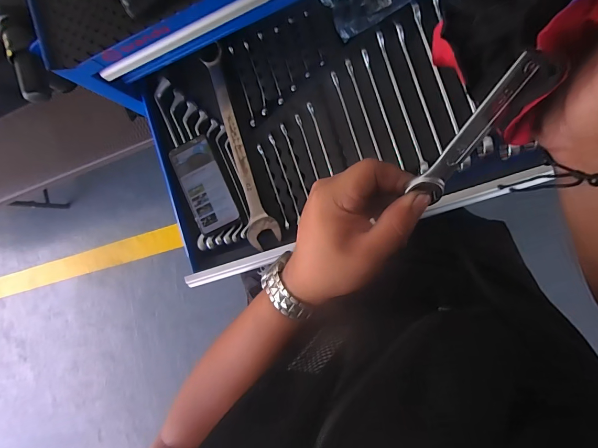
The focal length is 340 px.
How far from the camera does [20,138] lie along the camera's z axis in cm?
117.3

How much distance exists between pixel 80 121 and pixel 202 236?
1.110 m

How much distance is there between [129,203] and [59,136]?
1.313 ft

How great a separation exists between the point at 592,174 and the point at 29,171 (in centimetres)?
161.4

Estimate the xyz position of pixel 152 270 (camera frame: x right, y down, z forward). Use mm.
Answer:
(-655, 206, 1464)

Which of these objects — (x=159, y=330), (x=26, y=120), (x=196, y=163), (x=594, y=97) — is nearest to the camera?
(x=594, y=97)

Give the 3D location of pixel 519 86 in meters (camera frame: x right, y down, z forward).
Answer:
(0.119, -0.075, 0.190)

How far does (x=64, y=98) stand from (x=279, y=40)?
43.50 inches

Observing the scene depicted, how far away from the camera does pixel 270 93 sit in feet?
1.822

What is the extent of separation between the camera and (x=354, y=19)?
1.693 feet

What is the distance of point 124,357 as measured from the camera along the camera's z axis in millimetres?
1570

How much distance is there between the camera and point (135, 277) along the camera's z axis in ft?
4.939

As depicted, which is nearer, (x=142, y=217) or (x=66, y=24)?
(x=66, y=24)

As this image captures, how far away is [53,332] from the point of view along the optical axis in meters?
1.678

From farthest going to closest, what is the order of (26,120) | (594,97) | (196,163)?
(26,120) > (196,163) > (594,97)

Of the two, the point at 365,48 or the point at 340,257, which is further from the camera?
the point at 365,48

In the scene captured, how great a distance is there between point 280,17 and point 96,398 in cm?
183.5

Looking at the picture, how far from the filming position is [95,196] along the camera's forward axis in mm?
1538

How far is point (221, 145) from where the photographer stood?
56.4 centimetres

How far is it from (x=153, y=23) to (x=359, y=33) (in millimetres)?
296

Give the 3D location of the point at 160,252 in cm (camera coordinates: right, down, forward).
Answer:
(-61.2, 12.5, 145.1)

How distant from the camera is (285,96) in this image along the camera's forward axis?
550 millimetres

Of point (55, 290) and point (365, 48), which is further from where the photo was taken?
point (55, 290)
